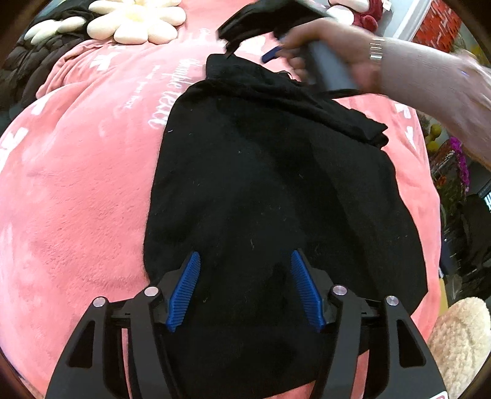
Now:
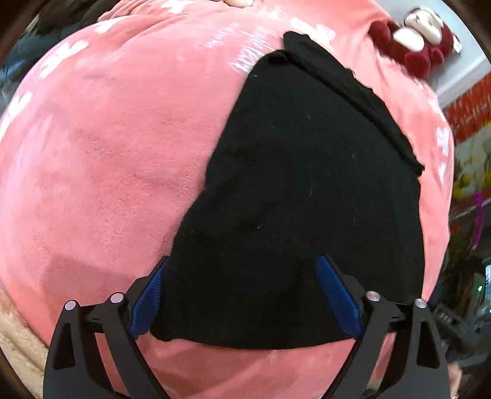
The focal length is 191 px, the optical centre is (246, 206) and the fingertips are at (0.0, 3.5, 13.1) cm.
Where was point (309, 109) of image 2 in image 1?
[241, 142]
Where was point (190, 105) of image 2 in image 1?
[117, 190]
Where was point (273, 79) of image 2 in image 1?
[195, 123]
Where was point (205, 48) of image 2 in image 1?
[124, 111]
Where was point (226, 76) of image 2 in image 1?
[146, 140]
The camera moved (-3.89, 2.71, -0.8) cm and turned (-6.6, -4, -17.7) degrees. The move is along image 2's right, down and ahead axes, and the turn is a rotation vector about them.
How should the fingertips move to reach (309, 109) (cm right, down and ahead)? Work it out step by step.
Same point in image 1: (241, 142)
Lens distortion: too large to triangulate
Depth ≈ 17.3 cm
Right of the camera ≈ 6.6 cm
Down from the camera ≈ -10.1 cm
Offset = (right, down, depth) - fingertips = (6.6, -10.1, 17.3) - (0.0, 3.5, 13.1) = (6.6, -13.6, 4.2) cm
If I closed now, would that point be between the fingertips? no
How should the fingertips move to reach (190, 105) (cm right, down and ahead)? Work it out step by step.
Same point in image 1: (117, 190)
Lens distortion: too large to triangulate
Depth ≈ 14.1 cm
Right of the camera ≈ -4.7 cm
Down from the camera ≈ -8.6 cm
Offset = (right, down, depth) - fingertips = (-4.7, -8.6, 14.1) - (0.0, 3.5, 13.1) = (-4.7, -12.1, 1.0) cm
If I closed now, would that point be between the fingertips? no
